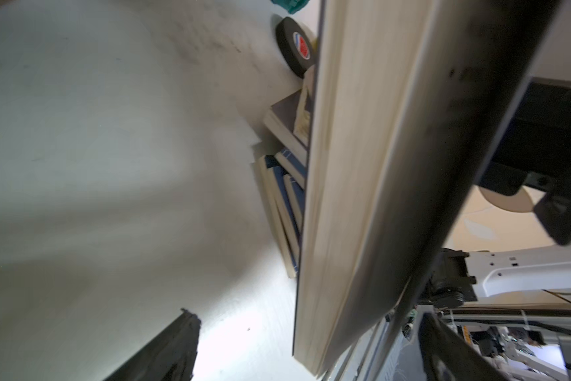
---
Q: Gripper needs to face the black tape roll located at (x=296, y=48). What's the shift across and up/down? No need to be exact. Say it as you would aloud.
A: Left: two centimetres, up: thirteen centimetres
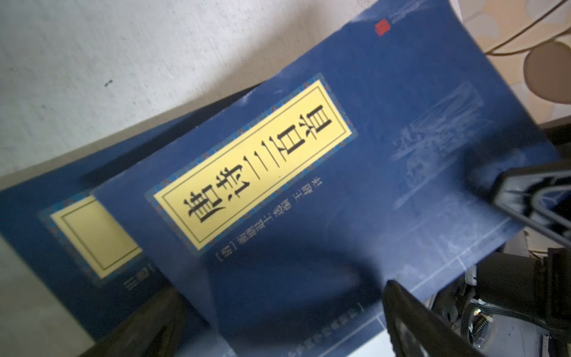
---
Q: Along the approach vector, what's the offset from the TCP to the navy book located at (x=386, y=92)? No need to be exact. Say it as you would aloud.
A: Five centimetres
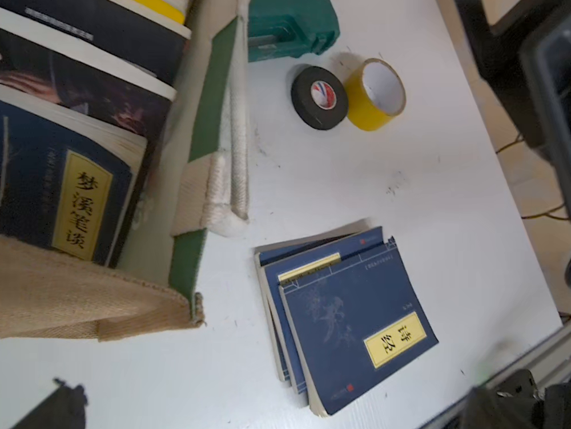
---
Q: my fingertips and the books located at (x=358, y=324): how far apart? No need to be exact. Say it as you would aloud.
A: Thirty-seven centimetres
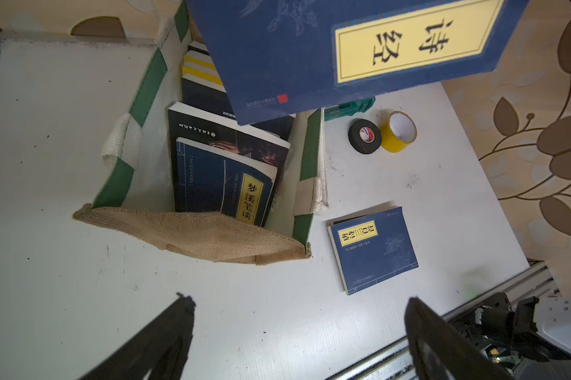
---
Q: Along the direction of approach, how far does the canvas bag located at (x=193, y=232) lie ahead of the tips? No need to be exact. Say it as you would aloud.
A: Ten centimetres
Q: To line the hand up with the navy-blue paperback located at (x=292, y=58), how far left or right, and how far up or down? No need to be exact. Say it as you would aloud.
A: Left: zero centimetres, up: ten centimetres
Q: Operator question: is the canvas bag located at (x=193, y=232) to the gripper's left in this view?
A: Yes
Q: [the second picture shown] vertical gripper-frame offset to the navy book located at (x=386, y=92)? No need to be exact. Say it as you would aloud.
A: Up: eight centimetres
